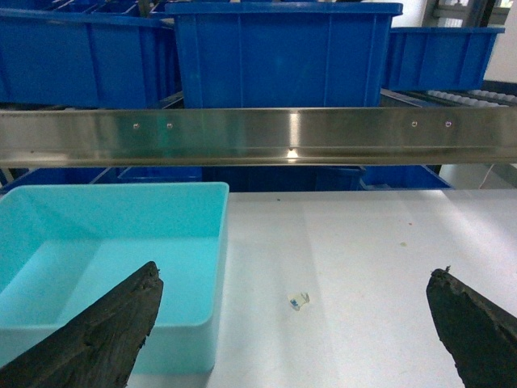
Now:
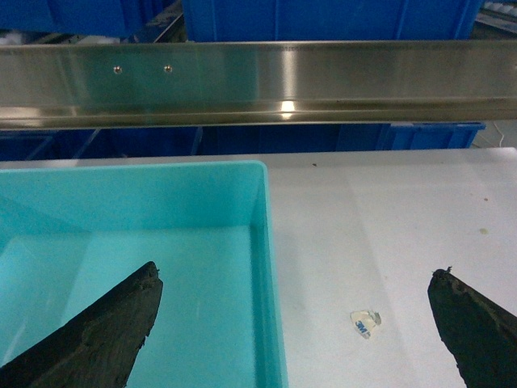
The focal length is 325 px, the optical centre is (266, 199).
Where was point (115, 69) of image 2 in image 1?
[134, 126]
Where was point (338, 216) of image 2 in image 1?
[290, 233]
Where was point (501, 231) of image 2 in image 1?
[418, 245]
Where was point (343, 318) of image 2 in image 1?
[282, 297]
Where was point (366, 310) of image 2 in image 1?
[299, 292]
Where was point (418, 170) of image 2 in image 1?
[360, 204]
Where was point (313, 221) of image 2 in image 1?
[271, 235]
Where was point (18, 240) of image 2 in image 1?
[48, 243]
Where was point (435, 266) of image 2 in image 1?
[360, 266]
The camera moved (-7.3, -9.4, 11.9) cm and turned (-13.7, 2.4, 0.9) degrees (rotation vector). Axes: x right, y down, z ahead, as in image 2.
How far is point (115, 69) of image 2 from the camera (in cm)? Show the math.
Same point in image 1: (134, 126)
Lens distortion: small
Corrected for the turn = (134, 126) rotated by (13.7, -2.4, -0.9) degrees = (103, 38)
Parallax in y = 38 - 69 = -31 px
Pixels from centre = 38 - 199 = -161 px
Depth = (focal length × move down - pixels from centre × move ahead) / parallax = (325 × (-9.4) - (-161) × 11.9) / (-31) = (-3055 - (-1915.9)) / (-31) = -1139.1 / (-31) = 36.7 cm
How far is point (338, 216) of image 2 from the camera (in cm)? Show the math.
Same point in image 1: (290, 233)
Lens distortion: small
Corrected for the turn = (290, 233) rotated by (13.7, -2.4, -0.9) degrees = (276, 155)
Parallax in x = 276 - 338 = -62 px
Pixels from centre = 276 - 266 = 10 px
Depth = (focal length × move right - pixels from centre × move ahead) / parallax = (325 × (-7.3) - 10 × 11.9) / (-62) = (-2372.5 - 119) / (-62) = -2491.5 / (-62) = 40.2 cm
